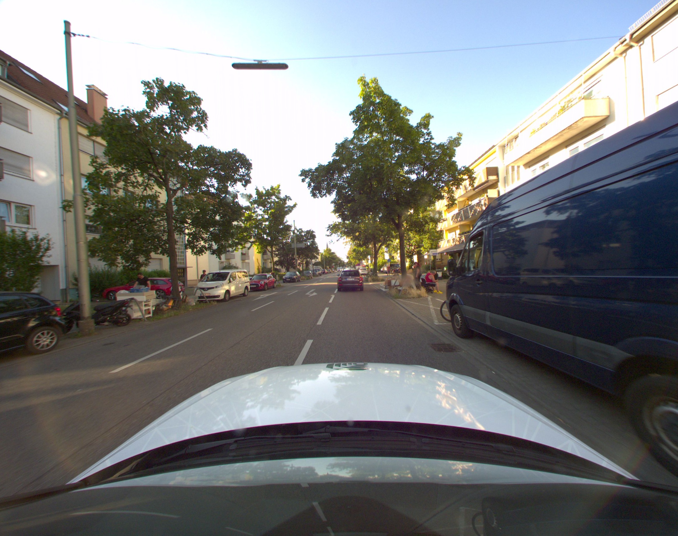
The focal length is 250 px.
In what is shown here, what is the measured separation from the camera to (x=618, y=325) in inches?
81.0

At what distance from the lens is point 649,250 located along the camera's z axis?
184cm

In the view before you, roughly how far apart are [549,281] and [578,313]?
0.47 m

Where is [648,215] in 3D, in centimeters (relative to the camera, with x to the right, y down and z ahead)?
(222, -37, 185)

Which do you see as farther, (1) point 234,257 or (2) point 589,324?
(1) point 234,257

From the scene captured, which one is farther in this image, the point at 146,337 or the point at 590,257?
the point at 146,337

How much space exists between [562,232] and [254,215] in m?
27.8

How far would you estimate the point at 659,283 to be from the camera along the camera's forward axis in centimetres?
177

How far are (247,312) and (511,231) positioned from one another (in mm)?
8880

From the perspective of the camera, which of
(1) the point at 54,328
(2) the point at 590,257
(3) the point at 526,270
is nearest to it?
(2) the point at 590,257

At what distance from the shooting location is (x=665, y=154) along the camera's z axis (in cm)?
175

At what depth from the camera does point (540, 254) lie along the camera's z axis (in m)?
2.88

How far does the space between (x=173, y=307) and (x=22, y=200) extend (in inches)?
479

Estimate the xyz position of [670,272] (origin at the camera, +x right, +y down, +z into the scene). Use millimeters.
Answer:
(2228, 37, 1732)

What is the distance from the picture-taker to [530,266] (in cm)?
307

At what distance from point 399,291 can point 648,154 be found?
11686 mm

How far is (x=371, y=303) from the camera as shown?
35.8 feet

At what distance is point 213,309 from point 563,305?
488 inches

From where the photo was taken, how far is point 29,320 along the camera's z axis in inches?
221

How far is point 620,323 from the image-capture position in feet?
6.64

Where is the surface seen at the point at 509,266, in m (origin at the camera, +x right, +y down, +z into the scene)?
(2.26, 0.01, 3.45)

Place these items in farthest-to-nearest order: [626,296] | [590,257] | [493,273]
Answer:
[493,273] → [590,257] → [626,296]

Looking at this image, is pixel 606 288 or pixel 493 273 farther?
pixel 493 273
